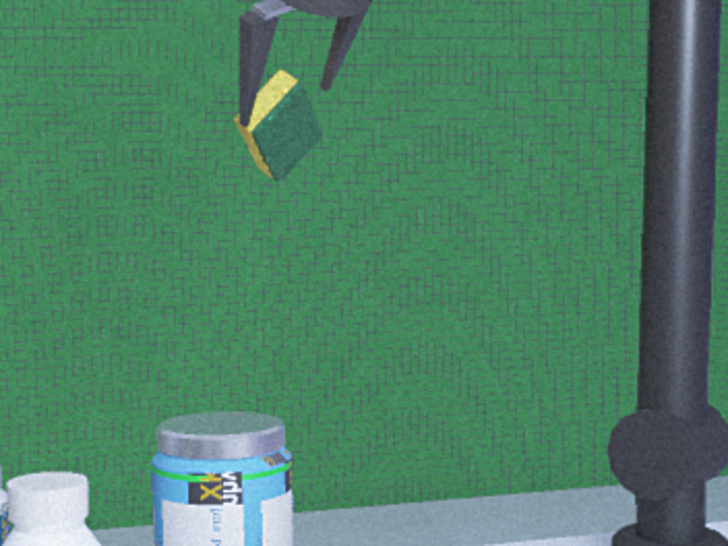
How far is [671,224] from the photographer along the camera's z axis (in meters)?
0.833

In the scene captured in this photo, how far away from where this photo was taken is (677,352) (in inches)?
33.06

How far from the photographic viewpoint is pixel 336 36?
1056 mm

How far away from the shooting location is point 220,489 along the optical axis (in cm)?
73.2

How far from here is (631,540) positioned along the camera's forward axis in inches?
33.84

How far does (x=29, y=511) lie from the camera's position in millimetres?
483

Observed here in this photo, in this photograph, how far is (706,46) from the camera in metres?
0.822
